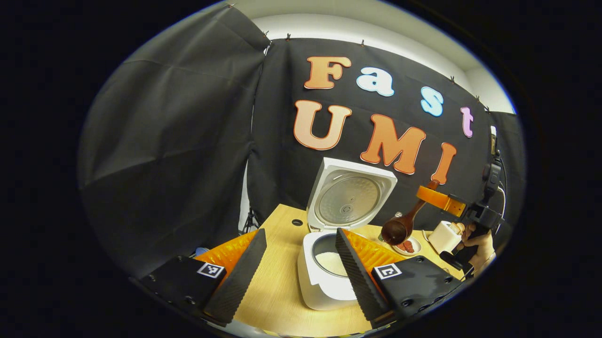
Q: which of the spot at pixel 412,115 and the dark wooden spoon at 399,227 does the camera see from farther away
a) the dark wooden spoon at 399,227
b) the spot at pixel 412,115
A: b)
Q: nearer the camera? the spot at pixel 366,132 or the spot at pixel 275,180
a) the spot at pixel 366,132
b) the spot at pixel 275,180
A: a)
Q: how much farther is the spot at pixel 378,225 compared to the spot at pixel 224,140
a) 12.2 centimeters
b) 22.5 centimeters
A: a)
Q: Which sits in front relative to the camera, the spot at pixel 428,191 or the spot at pixel 395,157?
a) the spot at pixel 428,191
b) the spot at pixel 395,157
A: a)
Q: Could you tell me how far apart the dark wooden spoon at 399,227 and the spot at pixel 275,180 really are?
a) 86.7 centimeters
b) 141.1 centimeters
A: a)
